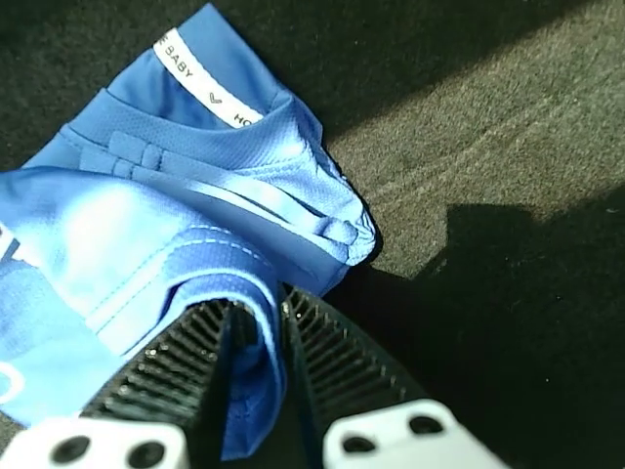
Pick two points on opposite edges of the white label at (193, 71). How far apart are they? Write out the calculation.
Actual size ≈ 4.6 cm
Opposite edges: (161, 39), (247, 126)
Size in the image = √((247 − 161)² + (126 − 39)²) = 122 px
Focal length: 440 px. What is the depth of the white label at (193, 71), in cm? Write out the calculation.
Depth = focal length × actual size ÷ size in the image = 440 × 4.6 ÷ 122 = 16.6 cm
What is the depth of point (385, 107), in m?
0.174
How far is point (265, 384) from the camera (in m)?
0.129
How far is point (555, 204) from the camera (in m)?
0.180
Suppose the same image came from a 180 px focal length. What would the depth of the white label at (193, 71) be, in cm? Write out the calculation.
Depth = focal length × actual size ÷ size in the image = 180 × 4.6 ÷ 122 = 6.8 cm
